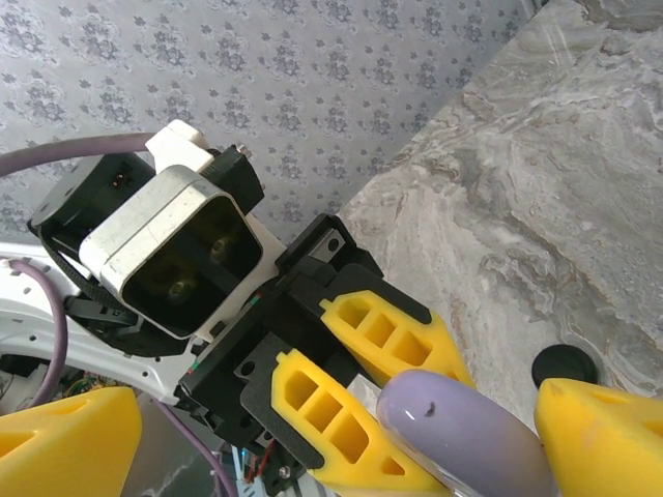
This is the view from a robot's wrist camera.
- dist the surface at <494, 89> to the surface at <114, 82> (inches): 22.3
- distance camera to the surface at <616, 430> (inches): 2.7
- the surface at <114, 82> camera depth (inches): 22.4
